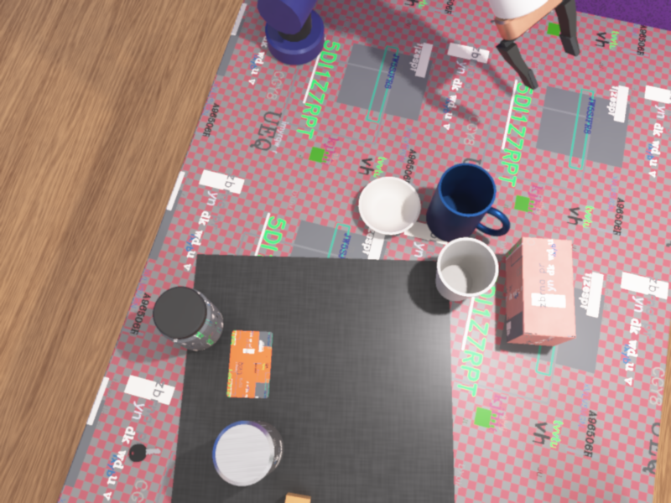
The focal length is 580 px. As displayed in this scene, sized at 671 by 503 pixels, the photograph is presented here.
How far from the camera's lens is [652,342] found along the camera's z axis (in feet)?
2.519

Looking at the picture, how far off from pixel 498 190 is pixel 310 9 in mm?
368

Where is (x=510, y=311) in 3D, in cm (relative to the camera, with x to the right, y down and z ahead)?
(23.0, 7.9, 76.1)

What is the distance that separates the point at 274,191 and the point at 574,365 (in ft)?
1.550

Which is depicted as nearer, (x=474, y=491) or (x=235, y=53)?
(x=474, y=491)

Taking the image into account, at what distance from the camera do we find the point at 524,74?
68.9 cm

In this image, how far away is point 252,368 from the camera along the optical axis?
2.487ft

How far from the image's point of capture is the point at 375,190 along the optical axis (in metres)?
0.819

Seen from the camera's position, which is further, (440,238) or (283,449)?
(440,238)

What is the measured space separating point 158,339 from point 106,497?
20.1 centimetres

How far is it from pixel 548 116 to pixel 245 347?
1.829ft

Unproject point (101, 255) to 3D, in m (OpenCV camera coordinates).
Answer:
(-0.681, 0.011, 1.685)

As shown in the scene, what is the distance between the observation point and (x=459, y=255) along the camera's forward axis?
0.764 metres

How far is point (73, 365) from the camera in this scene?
1594 mm

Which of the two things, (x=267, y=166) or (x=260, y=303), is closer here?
(x=260, y=303)

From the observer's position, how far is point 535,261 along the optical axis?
722 mm

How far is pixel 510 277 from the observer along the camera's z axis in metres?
0.772
